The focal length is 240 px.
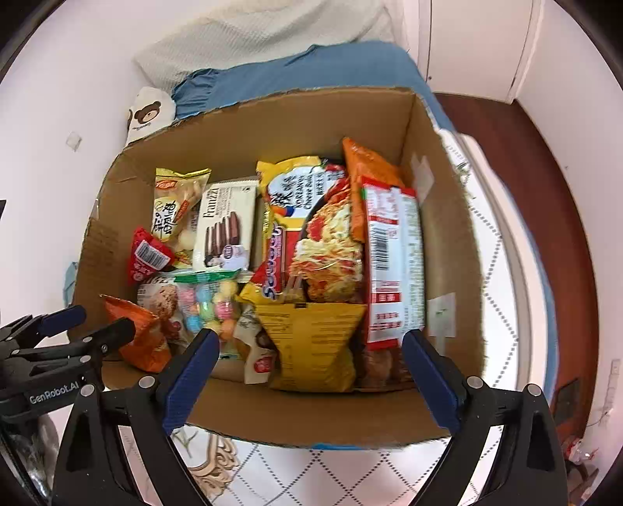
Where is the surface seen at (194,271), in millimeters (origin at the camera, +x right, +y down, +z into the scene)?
(-110, 7, 212)

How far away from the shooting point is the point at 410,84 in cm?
68.6

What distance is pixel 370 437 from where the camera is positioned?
9.5 centimetres

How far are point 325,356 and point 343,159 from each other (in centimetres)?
19.1

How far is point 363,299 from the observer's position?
17.5 centimetres

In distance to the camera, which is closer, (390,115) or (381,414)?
(381,414)

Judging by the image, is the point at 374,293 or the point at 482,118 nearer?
the point at 374,293

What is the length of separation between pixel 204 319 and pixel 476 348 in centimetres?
20.6

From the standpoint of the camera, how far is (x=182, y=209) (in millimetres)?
222

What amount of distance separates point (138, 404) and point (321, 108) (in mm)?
227

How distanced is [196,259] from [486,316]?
27.9 centimetres

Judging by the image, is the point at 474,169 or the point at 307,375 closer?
the point at 307,375

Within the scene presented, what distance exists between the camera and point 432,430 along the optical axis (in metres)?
0.089

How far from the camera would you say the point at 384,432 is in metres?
0.098

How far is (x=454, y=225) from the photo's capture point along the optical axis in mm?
132

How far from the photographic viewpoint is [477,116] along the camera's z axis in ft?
3.456

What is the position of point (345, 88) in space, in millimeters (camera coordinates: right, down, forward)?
(29, -144, 158)
